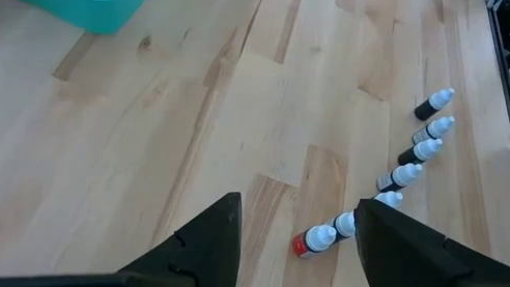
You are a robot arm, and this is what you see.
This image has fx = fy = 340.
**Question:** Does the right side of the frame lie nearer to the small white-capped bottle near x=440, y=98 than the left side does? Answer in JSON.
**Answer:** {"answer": "yes"}

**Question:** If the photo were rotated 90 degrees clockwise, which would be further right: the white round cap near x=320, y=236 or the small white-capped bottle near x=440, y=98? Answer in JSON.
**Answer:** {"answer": "the small white-capped bottle"}

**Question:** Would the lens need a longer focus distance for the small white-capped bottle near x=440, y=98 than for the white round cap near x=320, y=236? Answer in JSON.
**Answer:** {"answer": "yes"}

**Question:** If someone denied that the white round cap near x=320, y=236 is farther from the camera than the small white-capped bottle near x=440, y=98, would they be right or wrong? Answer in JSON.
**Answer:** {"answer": "right"}

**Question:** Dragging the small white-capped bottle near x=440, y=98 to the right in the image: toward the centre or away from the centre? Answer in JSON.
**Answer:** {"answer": "away from the centre"}

